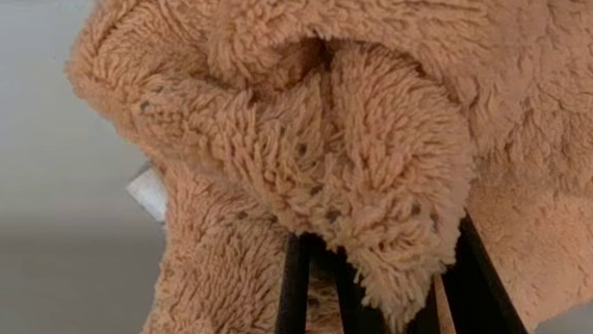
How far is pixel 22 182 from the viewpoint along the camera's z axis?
1.229ft

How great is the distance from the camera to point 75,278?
1.127 ft

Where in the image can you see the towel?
[384,81]

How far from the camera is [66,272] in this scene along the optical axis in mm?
350

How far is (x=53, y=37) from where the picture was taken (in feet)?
1.149

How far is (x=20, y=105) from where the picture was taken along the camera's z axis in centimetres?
36.5

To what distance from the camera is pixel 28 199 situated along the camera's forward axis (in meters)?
0.375

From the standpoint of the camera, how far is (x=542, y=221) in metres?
0.137
